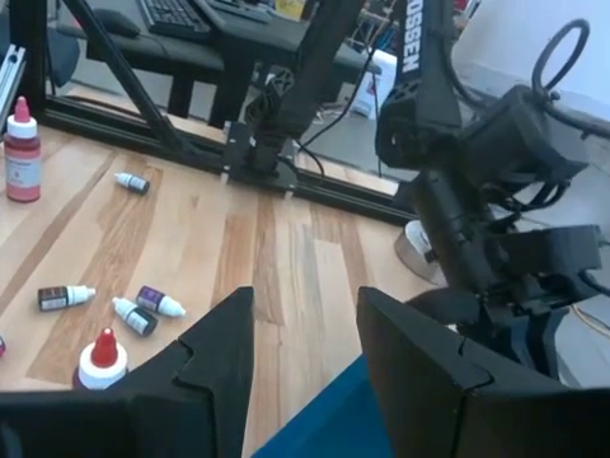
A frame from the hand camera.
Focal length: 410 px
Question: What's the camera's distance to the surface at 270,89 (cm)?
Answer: 59

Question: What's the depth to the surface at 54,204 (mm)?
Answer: 465

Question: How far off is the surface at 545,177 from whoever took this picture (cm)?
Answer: 32

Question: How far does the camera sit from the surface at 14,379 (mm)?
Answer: 295

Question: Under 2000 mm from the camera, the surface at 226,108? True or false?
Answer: true

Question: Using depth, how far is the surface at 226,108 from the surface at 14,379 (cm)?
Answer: 84

